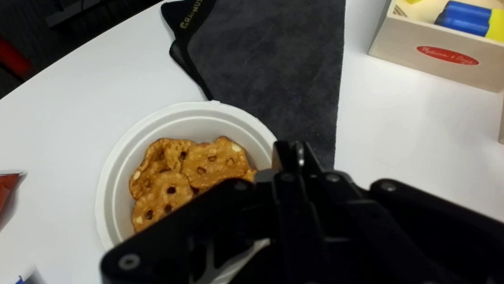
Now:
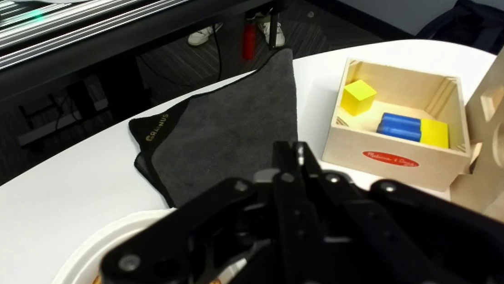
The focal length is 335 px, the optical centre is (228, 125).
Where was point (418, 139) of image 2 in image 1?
[484, 33]
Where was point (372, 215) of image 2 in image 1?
on the gripper
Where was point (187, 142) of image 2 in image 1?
[223, 30]
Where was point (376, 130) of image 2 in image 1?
[436, 21]
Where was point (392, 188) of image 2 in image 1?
on the gripper
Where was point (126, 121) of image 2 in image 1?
[158, 5]
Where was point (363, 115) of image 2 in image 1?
[422, 2]
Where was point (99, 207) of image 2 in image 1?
[138, 95]
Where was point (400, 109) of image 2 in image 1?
out of view
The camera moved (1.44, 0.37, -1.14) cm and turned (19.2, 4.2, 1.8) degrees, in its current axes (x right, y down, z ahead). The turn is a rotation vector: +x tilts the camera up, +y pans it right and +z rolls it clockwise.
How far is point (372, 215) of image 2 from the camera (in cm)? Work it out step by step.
Match in image 1: it moves with the camera, so can't triangulate
Estimated depth: about 9.8 cm
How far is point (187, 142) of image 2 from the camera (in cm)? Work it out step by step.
Match in image 1: (223, 30)
Lens distortion: small
Corrected for the turn = (223, 30) rotated by (-19.2, -4.2, -1.8) degrees = (198, 145)
Disparity in x = 198 - 187 = 11 px
Pixels from centre = 198 - 228 = -30 px
Depth = (focal length * move right - pixels from centre * move ahead) / disparity = (335 * 1.44 - (-30) * (-1.14)) / 11 = (482.4 - 34.2) / 11 = 448.2 / 11 = 40.7 cm
